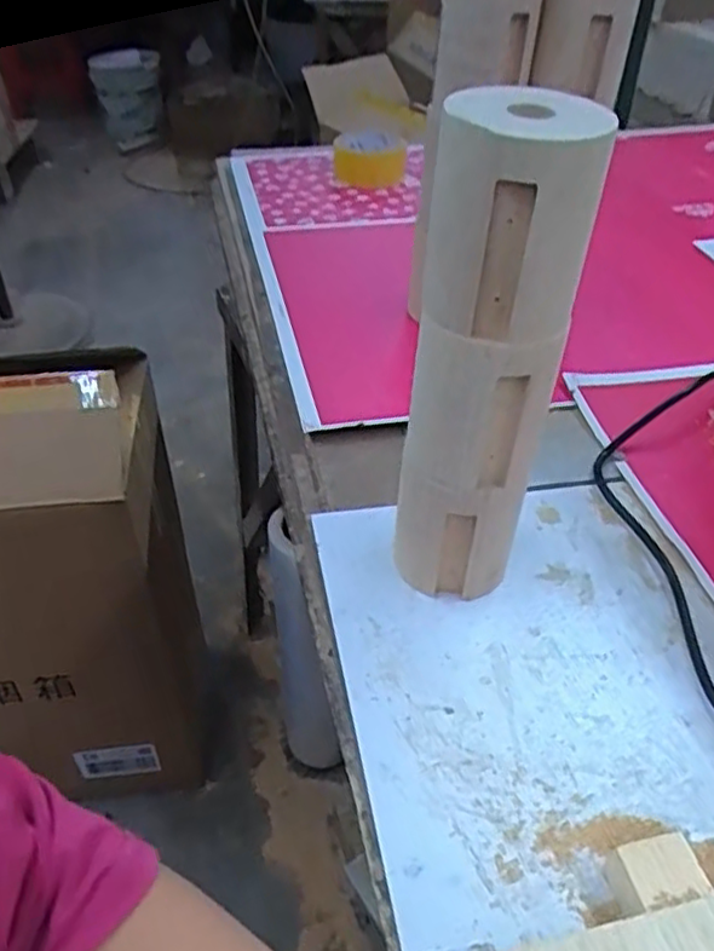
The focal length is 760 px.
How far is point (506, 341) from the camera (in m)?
0.41
